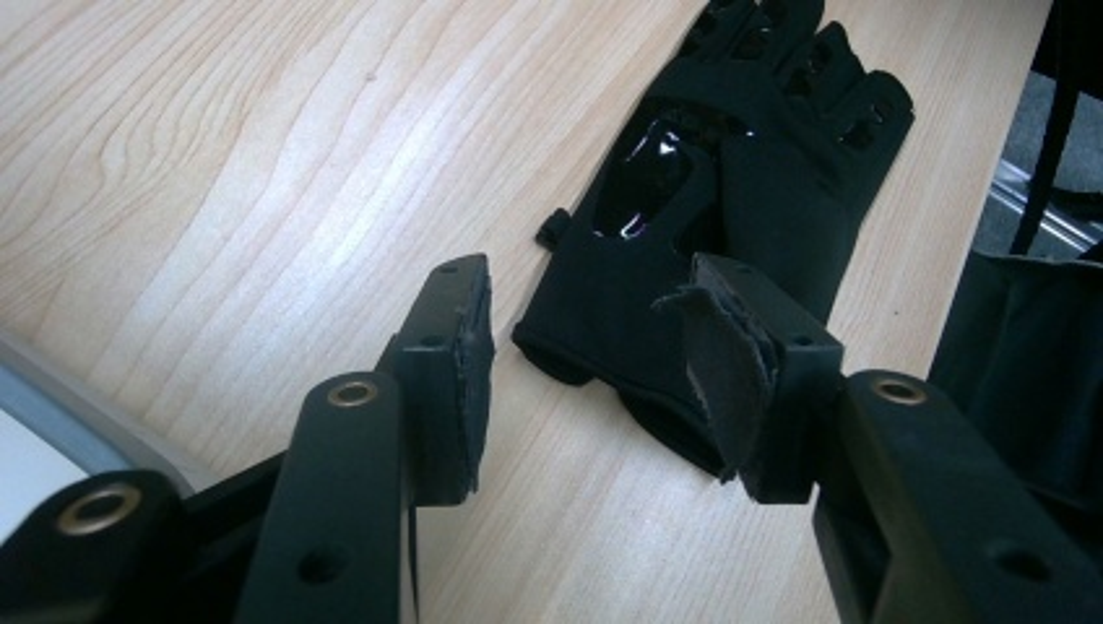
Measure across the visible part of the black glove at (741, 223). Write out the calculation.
Real size ≈ 9.3 cm
Endpoints: (614, 145), (838, 282)
Size in pixels = √((838 − 614)² + (282 − 145)²) = 263 px
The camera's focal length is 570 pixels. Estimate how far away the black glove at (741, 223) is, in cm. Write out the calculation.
Depth = focal length × real size ÷ size in pixels = 570 × 9.3 ÷ 263 = 20.2 cm
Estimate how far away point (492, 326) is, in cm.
18.8
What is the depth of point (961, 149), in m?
0.245
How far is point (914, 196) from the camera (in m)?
0.232
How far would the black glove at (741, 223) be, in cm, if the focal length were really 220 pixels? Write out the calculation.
Depth = focal length × real size ÷ size in pixels = 220 × 9.3 ÷ 263 = 7.8 cm
